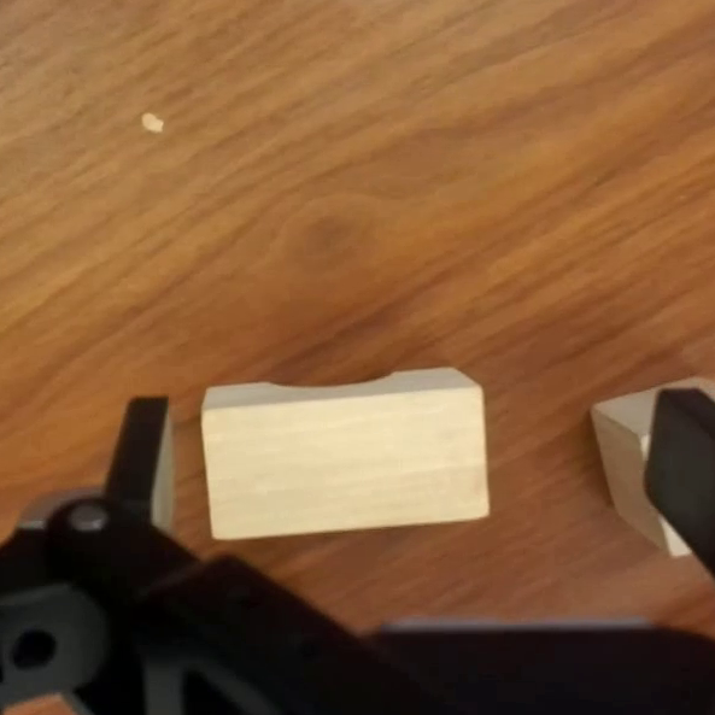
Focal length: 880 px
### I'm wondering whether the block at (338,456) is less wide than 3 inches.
yep

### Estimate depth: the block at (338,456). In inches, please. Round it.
7

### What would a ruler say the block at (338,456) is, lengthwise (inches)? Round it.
2

